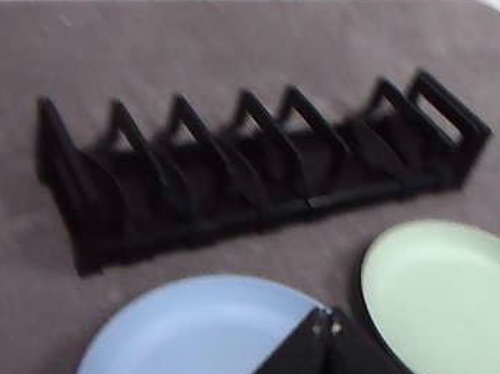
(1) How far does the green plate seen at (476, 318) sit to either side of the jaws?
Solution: My estimate is 12.7 centimeters right.
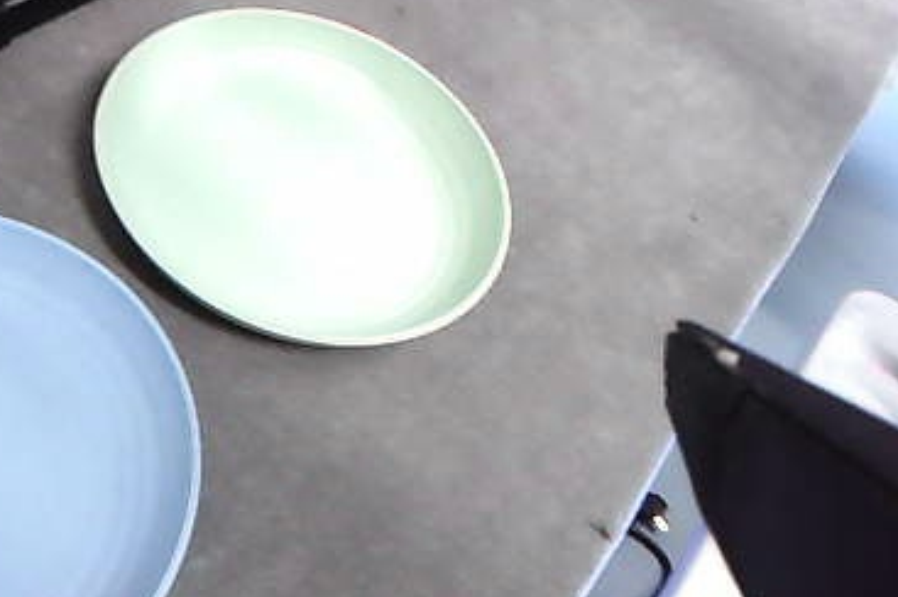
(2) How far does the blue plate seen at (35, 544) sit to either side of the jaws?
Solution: My estimate is 8.9 centimeters left.
